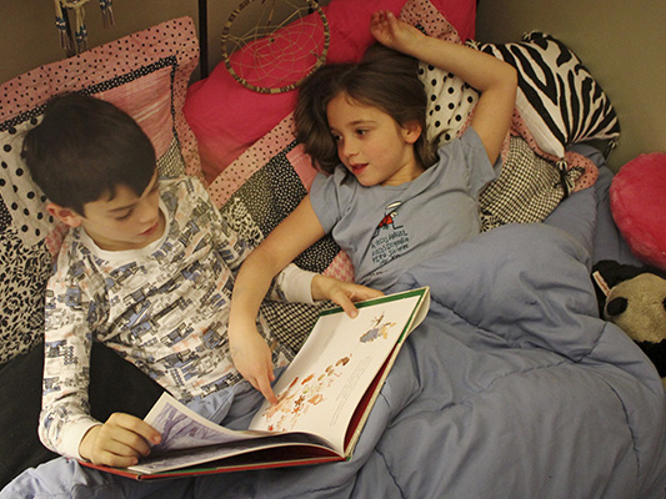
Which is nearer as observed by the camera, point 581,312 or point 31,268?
point 31,268

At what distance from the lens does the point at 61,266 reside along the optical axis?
2.40 feet

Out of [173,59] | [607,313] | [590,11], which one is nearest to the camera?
[173,59]

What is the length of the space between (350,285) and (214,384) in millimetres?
262

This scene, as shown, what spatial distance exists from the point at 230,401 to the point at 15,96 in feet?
1.56

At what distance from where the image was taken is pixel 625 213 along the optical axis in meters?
1.23

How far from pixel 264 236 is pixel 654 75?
36.3 inches

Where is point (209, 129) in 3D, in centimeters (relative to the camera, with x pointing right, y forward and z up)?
(-22, 104, 21)

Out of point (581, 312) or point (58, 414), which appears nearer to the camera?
point (58, 414)

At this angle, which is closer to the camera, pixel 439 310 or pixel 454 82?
pixel 439 310

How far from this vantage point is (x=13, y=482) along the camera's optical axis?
69 cm

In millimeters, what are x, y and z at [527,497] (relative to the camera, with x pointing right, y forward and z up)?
(254, 767, -323)

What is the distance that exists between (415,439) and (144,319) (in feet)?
1.30

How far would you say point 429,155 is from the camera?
120 cm

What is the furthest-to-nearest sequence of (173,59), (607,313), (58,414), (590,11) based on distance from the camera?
(590,11) > (607,313) > (173,59) > (58,414)

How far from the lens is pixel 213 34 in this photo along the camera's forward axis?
110cm

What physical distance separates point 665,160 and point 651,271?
246 millimetres

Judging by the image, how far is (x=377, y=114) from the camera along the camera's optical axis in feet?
3.61

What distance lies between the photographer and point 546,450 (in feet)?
2.61

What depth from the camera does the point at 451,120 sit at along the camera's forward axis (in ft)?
4.08

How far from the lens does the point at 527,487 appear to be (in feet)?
2.53

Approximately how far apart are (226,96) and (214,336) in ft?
1.43

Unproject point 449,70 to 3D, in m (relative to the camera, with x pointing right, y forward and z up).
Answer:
(0.24, 1.21, 0.37)
